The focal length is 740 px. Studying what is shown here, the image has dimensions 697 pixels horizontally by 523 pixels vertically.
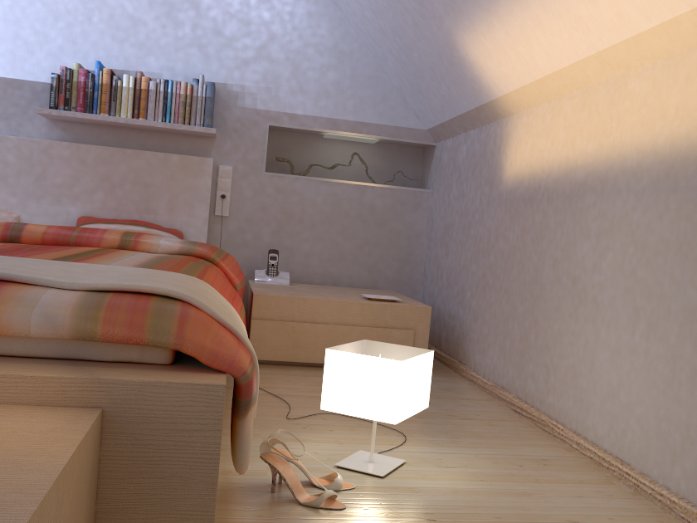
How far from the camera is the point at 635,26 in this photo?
2.15 meters

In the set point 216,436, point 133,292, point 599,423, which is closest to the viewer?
point 216,436

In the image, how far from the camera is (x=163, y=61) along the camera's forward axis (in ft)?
13.8

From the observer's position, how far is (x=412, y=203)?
176 inches

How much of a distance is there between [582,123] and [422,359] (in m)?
1.13

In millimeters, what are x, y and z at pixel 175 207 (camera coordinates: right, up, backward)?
(-964, 302, -4149)

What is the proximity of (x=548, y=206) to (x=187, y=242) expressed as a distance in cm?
155

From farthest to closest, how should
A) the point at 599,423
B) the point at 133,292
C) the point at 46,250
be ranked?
the point at 46,250
the point at 599,423
the point at 133,292

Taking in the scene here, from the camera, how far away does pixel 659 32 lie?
81.7 inches

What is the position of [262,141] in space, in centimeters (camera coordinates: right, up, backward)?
(-50, 70, -431)

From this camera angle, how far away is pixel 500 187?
11.0ft

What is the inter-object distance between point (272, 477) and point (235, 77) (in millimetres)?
2966

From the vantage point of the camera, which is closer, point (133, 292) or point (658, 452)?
point (133, 292)

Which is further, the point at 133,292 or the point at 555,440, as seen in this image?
the point at 555,440

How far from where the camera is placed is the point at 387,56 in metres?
4.17

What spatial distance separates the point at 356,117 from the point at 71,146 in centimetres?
160

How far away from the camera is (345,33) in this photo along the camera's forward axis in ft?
14.3

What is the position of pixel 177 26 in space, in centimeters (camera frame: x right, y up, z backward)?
(-96, 132, -420)

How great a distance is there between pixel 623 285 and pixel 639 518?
0.72 m

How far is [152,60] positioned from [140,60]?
0.06 metres

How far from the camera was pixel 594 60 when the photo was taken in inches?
96.1

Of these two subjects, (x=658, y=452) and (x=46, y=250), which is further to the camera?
(x=46, y=250)

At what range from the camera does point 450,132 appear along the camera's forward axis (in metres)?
4.12
